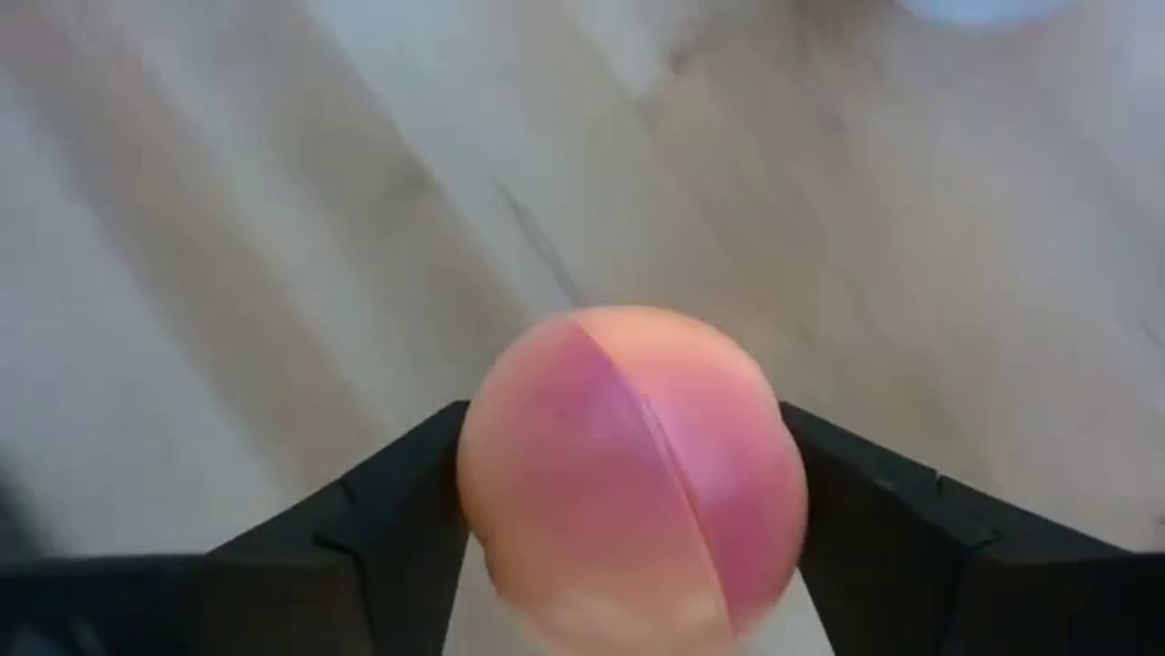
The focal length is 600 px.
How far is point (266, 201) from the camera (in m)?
0.139
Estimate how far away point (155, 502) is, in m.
0.144
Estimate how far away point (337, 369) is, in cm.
13.6
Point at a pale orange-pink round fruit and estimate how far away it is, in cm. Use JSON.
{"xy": [632, 472], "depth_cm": 7.5}
